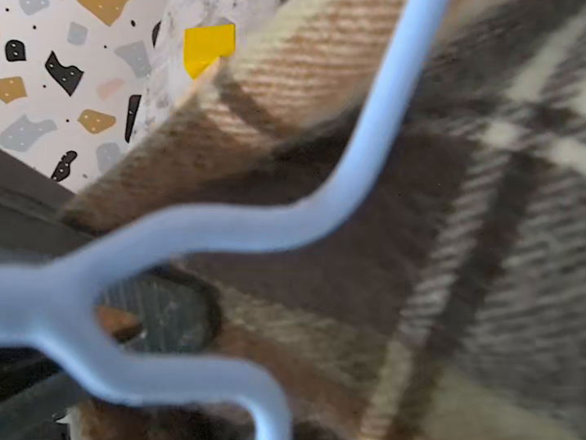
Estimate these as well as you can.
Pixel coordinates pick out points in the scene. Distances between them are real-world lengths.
As the crow flies, the spot at (42, 114) to the spot at (155, 24) is 6.1 in.
The spot at (30, 61) has a depth from the camera of 21.3 in.
The camera depth at the spot at (36, 67) is 21.5 in.
